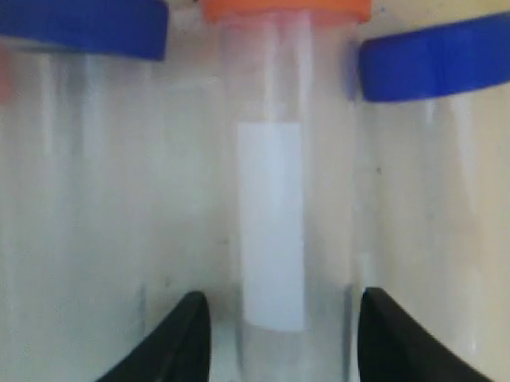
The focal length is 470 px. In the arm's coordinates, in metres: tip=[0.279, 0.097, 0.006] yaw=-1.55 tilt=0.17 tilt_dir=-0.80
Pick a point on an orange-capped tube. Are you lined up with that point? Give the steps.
Orange-capped tube: pixel (287, 230)
Spot straight below the gripper: (281, 324)
Offset right in the picture ~ 0.001 m
Offset up in the picture ~ 0.027 m
Picture right, in the arm's axes = (cos(yaw), sin(yaw)) = (cos(-1.55), sin(-1.55)) = (0.021, -1.000)
Picture up, in the arm's axes = (-sin(yaw), cos(yaw)) = (1.000, 0.021)
Move = offset right * picture right + offset up * picture up = 0.001 * (0.021, -1.000) + 0.027 * (1.000, 0.021) = (0.027, 0.000) m
New position = tip + move = (0.279, 0.097) + (0.027, 0.000) = (0.306, 0.097) m
Distance to move = sqrt(0.027**2 + 0.000**2) = 0.027 m
Lined up (within 0.02 m)? 0.027 >= 0.02, so no
